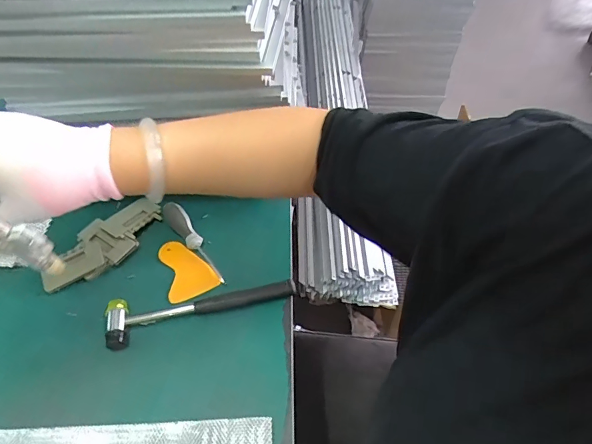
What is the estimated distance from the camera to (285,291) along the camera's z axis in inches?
21.74

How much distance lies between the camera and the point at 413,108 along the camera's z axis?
176.5cm

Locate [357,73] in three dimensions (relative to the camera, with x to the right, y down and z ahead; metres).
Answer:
(0.169, -0.408, 1.135)

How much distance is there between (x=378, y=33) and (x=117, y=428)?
1.404m

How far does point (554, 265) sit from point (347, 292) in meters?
0.535

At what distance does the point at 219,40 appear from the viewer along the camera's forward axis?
1.335ft

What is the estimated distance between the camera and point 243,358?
51.8cm

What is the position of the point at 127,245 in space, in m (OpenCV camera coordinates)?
(-0.244, 0.034, 0.598)

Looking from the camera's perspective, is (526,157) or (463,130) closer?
(526,157)

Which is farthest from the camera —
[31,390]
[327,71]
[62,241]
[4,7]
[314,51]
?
[314,51]

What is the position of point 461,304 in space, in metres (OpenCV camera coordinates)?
(0.111, 0.055, 0.279)

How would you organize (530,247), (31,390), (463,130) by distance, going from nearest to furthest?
(530,247) → (463,130) → (31,390)

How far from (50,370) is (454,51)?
1.555 metres

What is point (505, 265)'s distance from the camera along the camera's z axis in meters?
0.244

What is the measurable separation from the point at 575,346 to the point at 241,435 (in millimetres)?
361

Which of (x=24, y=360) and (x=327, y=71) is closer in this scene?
(x=24, y=360)

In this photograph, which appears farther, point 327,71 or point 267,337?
point 327,71

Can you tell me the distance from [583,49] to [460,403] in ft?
7.606

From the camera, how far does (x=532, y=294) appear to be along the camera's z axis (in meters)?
0.231

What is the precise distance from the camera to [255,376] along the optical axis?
0.505 m

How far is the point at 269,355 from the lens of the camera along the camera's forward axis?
1.708 feet

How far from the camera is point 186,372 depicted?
0.501 metres

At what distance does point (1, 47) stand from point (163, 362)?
1.294ft
